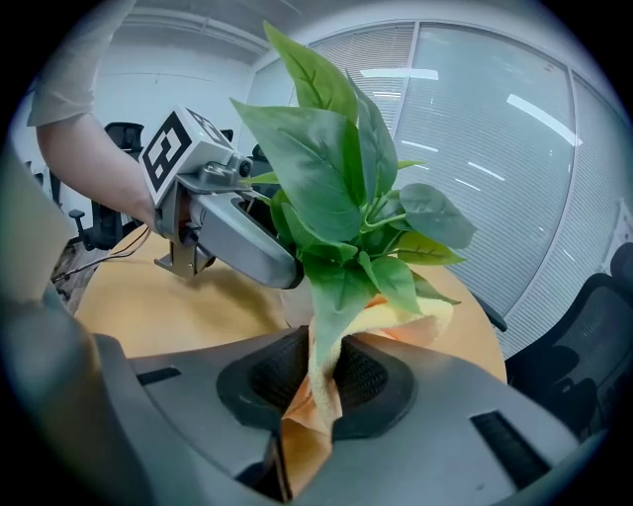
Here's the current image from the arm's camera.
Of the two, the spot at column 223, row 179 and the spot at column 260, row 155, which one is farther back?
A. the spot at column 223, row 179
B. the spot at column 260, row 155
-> B
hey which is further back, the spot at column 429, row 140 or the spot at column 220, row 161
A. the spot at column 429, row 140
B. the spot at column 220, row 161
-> A
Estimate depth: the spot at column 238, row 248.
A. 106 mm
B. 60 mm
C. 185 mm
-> A
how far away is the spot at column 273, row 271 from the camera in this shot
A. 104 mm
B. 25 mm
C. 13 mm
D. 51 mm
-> A
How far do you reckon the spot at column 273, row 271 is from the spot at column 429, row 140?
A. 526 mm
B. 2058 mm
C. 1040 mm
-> C
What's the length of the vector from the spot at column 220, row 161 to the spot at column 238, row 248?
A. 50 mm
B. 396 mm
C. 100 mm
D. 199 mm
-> C
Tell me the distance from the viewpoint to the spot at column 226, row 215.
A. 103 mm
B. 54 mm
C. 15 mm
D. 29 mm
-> A
